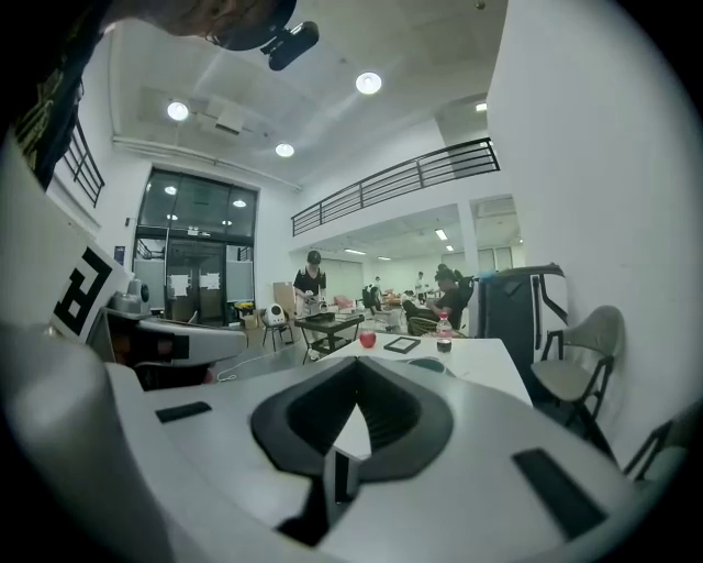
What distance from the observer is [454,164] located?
2.48 m

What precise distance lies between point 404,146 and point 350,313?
12.487 ft

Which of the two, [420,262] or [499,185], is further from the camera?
[420,262]

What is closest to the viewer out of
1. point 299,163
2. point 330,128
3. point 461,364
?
point 461,364

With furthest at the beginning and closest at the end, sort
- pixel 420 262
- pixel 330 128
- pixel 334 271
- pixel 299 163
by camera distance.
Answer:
1. pixel 334 271
2. pixel 420 262
3. pixel 299 163
4. pixel 330 128

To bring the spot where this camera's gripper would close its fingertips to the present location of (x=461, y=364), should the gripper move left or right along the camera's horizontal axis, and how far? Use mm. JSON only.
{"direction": "right", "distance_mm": 363}

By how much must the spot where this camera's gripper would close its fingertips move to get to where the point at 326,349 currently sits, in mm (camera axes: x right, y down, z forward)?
(-320, 710, 1621)

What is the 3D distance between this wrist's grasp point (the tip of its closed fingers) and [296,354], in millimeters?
2737

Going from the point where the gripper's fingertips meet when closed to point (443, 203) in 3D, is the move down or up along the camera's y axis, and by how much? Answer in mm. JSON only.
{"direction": "up", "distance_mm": 1355}

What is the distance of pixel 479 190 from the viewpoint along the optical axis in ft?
7.12

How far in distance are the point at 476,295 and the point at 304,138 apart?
17.743 feet

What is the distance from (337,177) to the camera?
441.6 centimetres

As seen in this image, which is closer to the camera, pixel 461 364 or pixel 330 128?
pixel 461 364

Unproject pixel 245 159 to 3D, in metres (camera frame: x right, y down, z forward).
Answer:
(-3.443, -3.686, 3.959)

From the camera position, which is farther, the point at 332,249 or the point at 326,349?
the point at 332,249

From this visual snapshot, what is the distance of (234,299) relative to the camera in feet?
14.67

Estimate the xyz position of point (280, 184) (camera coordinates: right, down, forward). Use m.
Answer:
(-2.779, -3.465, 5.320)

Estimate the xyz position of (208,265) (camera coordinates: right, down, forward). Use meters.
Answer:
(-4.252, -0.387, 3.852)

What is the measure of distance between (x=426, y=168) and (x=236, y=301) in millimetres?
6132

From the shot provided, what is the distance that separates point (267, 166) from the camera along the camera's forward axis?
4475 mm

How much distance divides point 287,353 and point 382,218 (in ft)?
10.18

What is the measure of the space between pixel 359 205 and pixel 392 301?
3.75m

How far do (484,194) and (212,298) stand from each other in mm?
6744

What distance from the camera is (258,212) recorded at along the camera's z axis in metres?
4.80

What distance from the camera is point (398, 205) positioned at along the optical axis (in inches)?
122.86

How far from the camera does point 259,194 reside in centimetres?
479.5

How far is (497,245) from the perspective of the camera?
4.93 meters
